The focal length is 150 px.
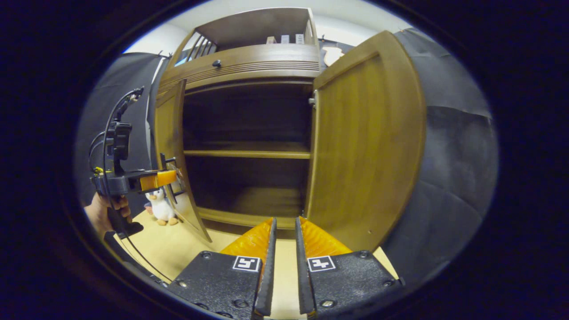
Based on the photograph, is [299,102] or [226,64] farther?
[299,102]

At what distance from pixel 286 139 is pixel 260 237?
506 millimetres

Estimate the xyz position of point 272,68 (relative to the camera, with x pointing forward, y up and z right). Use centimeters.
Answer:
(22.6, 21.5, -2.6)

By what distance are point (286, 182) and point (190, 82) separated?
1.885ft

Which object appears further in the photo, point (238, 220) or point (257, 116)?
point (257, 116)

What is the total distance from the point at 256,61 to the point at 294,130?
1.193ft

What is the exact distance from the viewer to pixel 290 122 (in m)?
0.550

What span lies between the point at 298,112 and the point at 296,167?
0.861 ft

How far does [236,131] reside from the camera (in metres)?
0.552

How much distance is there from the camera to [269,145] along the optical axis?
448mm

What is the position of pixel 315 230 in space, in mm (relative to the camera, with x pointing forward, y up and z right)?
(106, -64, 25)

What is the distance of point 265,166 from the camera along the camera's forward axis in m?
0.604

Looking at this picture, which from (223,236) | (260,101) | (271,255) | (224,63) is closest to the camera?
(271,255)

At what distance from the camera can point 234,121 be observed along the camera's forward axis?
0.538 meters

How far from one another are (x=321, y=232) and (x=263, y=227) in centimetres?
5.3

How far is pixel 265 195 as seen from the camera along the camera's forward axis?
562 millimetres

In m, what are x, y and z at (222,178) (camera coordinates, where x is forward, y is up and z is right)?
(0.613, -0.079, -0.290)

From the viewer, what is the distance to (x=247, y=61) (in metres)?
0.225

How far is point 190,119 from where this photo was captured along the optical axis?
0.474 m

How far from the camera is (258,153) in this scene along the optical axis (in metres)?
0.318

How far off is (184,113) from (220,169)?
1.051 feet

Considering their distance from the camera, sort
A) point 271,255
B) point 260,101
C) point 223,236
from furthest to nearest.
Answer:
1. point 260,101
2. point 223,236
3. point 271,255
